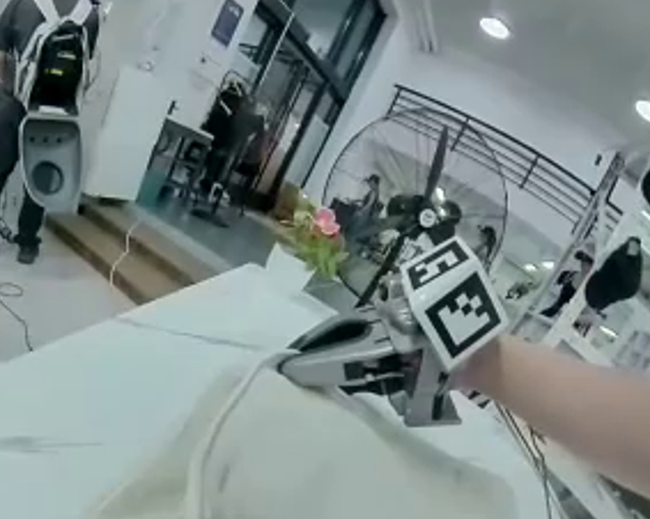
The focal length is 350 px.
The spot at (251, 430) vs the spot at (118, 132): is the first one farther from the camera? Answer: no
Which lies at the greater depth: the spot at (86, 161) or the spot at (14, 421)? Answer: the spot at (86, 161)
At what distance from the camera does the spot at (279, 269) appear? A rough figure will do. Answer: 0.6 metres
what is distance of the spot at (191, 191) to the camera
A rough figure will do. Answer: 3.7 metres
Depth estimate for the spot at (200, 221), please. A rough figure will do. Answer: 3.3 metres
